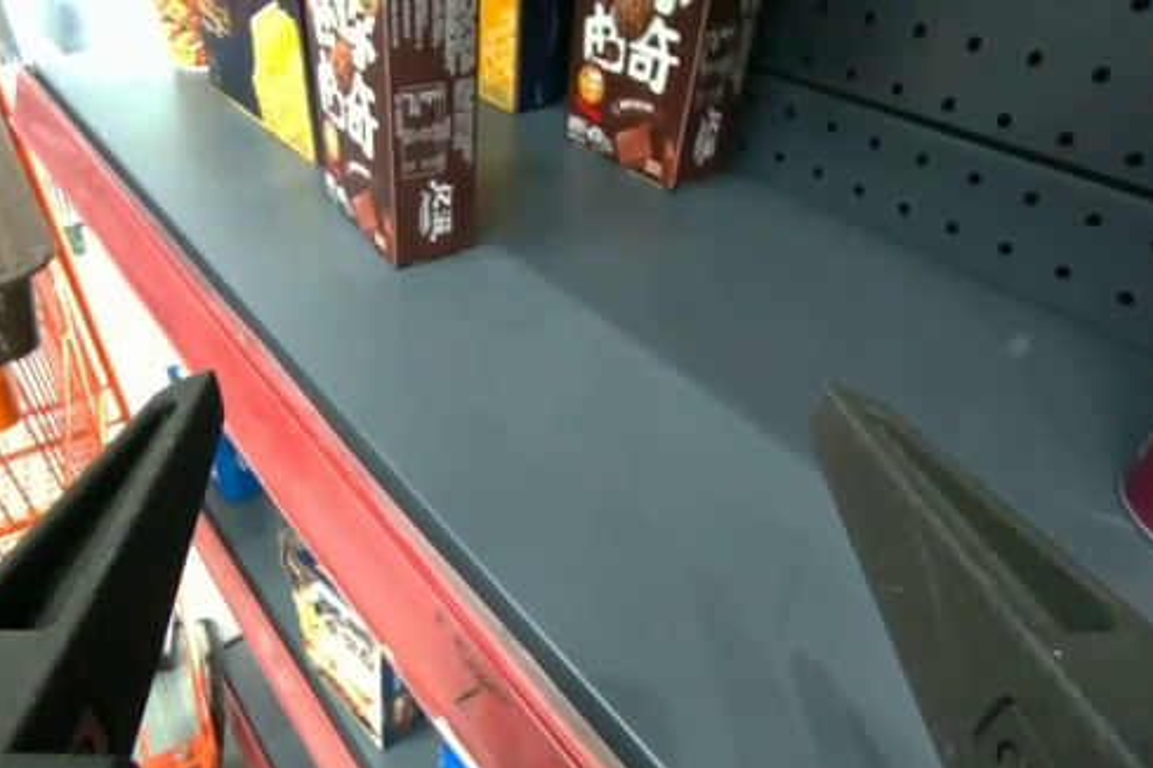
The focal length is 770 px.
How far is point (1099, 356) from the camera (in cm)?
32.3
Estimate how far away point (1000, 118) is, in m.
0.33
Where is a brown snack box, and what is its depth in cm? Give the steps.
Location: (661, 50)
Edge pixels: (572, 88), (739, 95)
Span in the image = sqrt((739 - 572)**2 + (95 - 88)**2) = 167 px
Real span ~ 9.1 cm
Depth = focal length * real span / span in the image = 770 * 9.1 / 167 = 42.0 cm
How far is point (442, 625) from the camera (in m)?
0.25
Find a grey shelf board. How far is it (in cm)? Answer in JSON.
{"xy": [567, 378], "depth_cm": 31.5}
